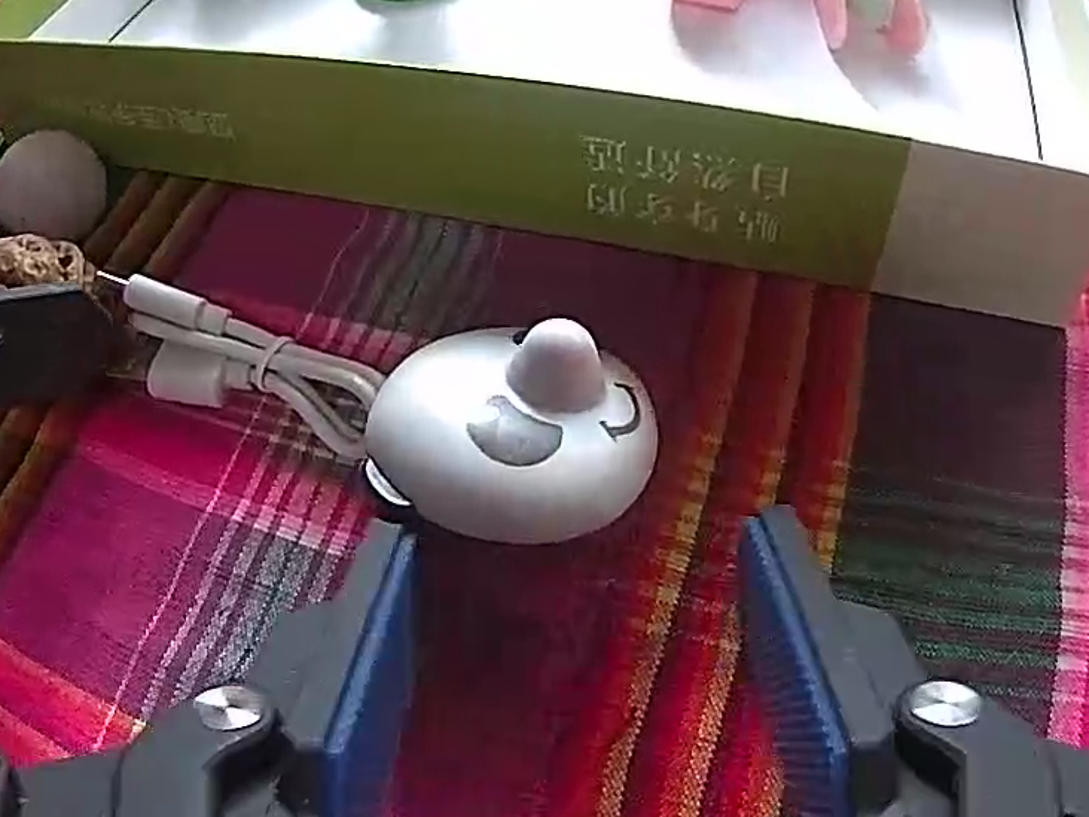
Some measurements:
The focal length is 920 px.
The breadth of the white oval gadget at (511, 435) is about 4 cm.
